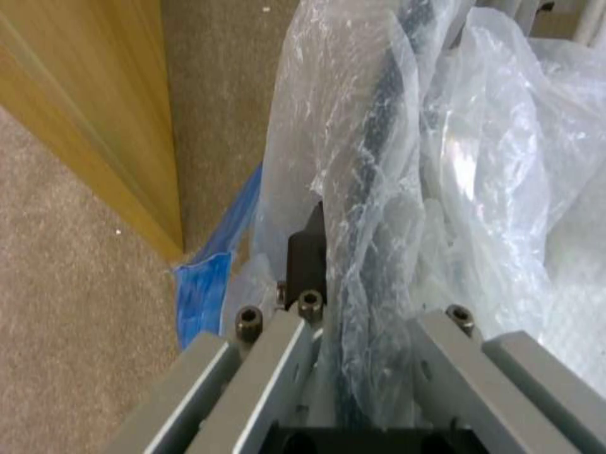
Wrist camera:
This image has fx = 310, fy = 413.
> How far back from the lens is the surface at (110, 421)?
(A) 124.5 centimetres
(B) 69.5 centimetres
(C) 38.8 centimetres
(C)
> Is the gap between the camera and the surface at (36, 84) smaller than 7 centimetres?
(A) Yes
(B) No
(B)
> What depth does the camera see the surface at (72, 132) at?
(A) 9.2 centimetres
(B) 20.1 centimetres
(B)
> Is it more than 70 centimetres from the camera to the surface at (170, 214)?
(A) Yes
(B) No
(B)
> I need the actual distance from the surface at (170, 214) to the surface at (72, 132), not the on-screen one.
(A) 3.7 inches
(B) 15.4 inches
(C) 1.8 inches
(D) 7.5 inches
(D)
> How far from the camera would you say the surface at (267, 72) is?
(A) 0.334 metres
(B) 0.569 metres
(B)
